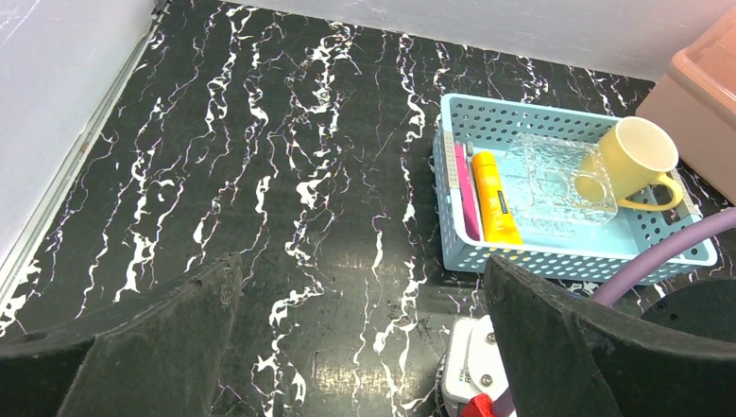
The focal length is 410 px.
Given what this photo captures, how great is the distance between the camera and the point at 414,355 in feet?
1.343

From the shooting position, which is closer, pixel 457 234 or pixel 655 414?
pixel 655 414

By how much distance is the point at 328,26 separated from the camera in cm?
67.2

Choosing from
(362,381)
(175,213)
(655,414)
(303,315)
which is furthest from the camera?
(175,213)

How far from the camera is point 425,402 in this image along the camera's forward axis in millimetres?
387

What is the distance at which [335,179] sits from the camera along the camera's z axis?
50.9cm

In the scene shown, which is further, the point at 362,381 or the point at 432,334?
the point at 432,334

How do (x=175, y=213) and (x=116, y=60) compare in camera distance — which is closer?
(x=175, y=213)

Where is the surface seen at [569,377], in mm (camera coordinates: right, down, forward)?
(44, 37, 87)

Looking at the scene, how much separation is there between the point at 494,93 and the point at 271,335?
49.4 cm

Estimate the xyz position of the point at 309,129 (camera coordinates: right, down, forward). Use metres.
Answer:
(-0.078, -0.105, 0.546)

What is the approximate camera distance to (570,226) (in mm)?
524

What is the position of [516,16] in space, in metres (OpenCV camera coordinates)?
(0.241, -0.311, 0.664)

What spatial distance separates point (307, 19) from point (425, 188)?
363 mm

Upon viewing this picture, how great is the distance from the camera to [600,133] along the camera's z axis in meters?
0.549

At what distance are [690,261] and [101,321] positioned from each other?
52.2 cm

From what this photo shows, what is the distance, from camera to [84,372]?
0.067 metres

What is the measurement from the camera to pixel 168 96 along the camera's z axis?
0.537 metres

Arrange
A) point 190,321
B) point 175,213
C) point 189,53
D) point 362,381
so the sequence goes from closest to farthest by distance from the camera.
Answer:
point 190,321 < point 362,381 < point 175,213 < point 189,53

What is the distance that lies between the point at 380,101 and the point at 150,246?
0.357 metres

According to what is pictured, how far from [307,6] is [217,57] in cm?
18.0

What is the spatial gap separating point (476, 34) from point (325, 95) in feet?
0.979

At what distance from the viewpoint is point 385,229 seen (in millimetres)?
482
